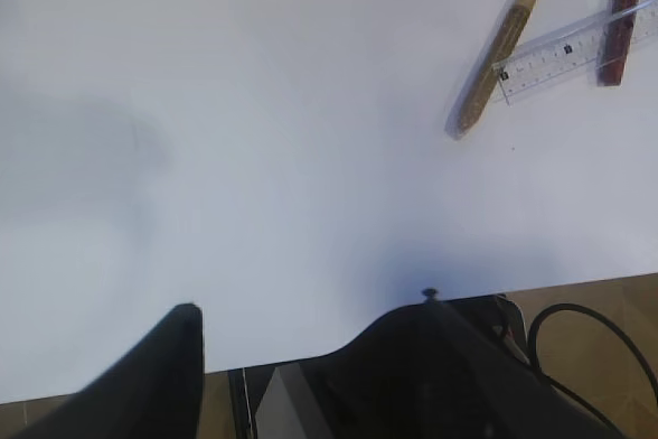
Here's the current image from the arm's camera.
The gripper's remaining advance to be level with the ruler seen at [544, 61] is 29 centimetres.
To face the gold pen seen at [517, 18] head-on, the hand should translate 14 centimetres to the right and 5 centimetres up.
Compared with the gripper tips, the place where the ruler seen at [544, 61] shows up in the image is higher.
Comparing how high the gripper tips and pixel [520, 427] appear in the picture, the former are higher.
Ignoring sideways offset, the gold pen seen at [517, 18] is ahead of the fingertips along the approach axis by 29 centimetres.
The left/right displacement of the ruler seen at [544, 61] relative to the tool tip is 17 centimetres to the right.
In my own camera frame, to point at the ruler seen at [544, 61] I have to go up.
